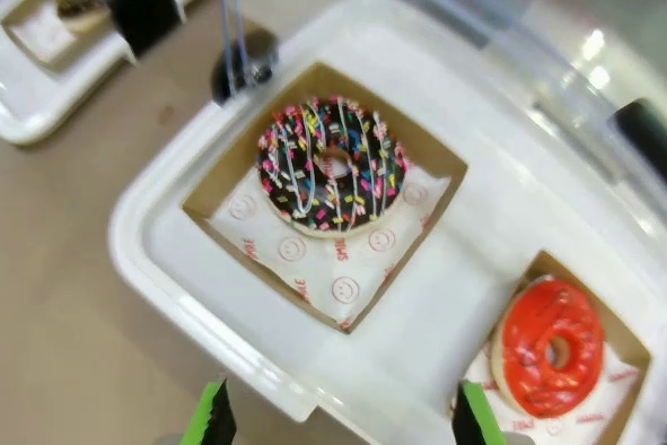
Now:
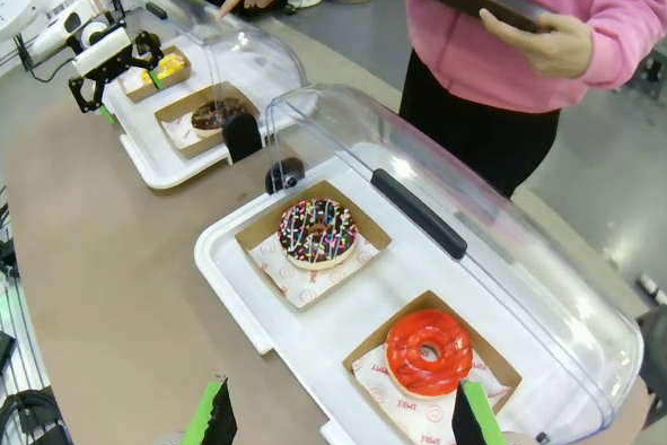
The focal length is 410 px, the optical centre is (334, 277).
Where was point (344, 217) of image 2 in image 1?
[380, 131]
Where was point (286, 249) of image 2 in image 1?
[288, 212]
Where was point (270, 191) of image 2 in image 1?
[221, 97]
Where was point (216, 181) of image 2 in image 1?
[115, 98]
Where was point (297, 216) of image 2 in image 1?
[293, 142]
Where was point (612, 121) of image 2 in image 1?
out of view
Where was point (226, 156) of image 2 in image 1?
[124, 52]
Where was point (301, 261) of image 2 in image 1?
[324, 231]
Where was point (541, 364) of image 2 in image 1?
[653, 318]
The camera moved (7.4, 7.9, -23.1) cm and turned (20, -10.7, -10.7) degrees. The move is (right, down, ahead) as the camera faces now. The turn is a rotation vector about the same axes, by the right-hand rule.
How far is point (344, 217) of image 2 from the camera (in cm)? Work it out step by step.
Same point in image 1: (380, 131)
Lens distortion: small
With the camera's turn undone = (380, 131) rotated by (-20, 10.7, 10.7) degrees = (469, 294)
Parallax in x = 469 - 344 = 125 px
Pixels from centre = 469 - 334 = 135 px
Depth = (focal length * move right - pixels from centre * move ahead) / parallax = (410 * 7.4 - 135 * (-23.1)) / 125 = (3034 - (-3118.5)) / 125 = 6152.5 / 125 = 49.2 cm
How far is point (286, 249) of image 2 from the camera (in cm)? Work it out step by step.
Same point in image 1: (288, 212)
Lens distortion: small
With the camera's turn undone = (288, 212) rotated by (-20, 10.7, 10.7) degrees = (364, 356)
Parallax in y = 356 - 249 = 107 px
Pixels from centre = 356 - 277 = 79 px
Depth = (focal length * move down - pixels from centre * move ahead) / parallax = (410 * 7.9 - 79 * (-23.1)) / 107 = (3239 - (-1824.9)) / 107 = 5063.9 / 107 = 47.3 cm
